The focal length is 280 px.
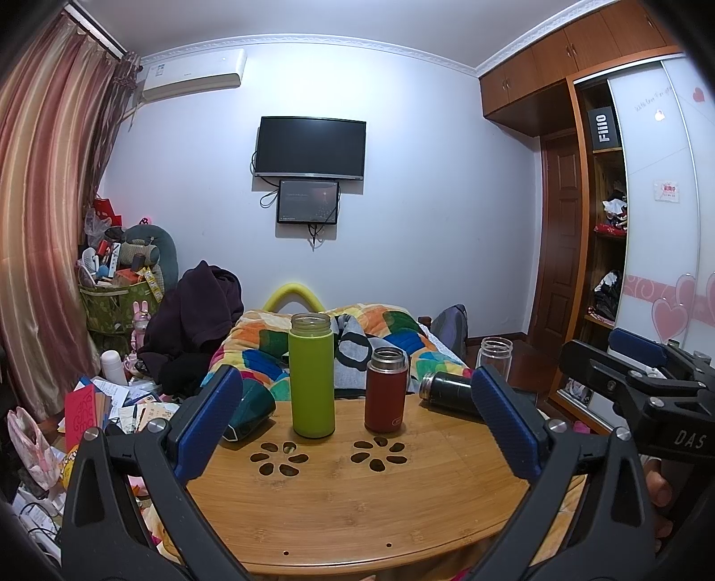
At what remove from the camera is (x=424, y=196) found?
1947 millimetres

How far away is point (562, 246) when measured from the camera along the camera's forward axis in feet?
6.259

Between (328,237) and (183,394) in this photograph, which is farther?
(328,237)

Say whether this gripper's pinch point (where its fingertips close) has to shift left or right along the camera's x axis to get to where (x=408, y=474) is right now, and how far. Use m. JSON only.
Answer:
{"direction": "right", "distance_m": 0.064}

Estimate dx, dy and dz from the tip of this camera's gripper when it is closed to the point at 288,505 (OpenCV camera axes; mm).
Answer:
(-77, 204, 95)

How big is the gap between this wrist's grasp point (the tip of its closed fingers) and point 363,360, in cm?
59.6

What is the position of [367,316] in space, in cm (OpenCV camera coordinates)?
(4.0, 11.6, 115.9)

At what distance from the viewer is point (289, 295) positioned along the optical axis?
188.8 cm

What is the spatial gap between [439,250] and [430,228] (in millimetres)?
191

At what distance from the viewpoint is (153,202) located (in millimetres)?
1533

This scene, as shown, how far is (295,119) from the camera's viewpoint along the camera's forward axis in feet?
5.213

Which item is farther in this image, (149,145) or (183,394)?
(149,145)

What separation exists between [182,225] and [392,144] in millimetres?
1636

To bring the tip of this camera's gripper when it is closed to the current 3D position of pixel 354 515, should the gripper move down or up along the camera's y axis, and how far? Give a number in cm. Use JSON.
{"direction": "down", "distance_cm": 20.7}

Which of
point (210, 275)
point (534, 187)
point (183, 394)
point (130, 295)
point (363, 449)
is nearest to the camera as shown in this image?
point (363, 449)

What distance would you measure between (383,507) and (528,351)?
2.540m

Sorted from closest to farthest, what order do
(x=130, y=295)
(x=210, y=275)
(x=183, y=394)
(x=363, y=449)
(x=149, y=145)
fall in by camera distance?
(x=363, y=449)
(x=183, y=394)
(x=210, y=275)
(x=130, y=295)
(x=149, y=145)

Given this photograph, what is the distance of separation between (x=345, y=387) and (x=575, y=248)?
2.275m

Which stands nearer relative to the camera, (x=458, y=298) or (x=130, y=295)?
(x=130, y=295)

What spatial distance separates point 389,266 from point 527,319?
1584mm

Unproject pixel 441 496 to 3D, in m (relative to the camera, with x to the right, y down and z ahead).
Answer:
(0.097, 0.241, 0.241)

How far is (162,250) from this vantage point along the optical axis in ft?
4.978

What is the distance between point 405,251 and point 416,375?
1358 mm

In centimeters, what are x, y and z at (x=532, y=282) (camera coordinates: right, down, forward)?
(171.1, -6.3, 230.9)

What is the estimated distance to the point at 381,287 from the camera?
6.645 feet

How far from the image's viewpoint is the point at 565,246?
1.887m

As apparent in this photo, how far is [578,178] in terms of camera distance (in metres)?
1.618
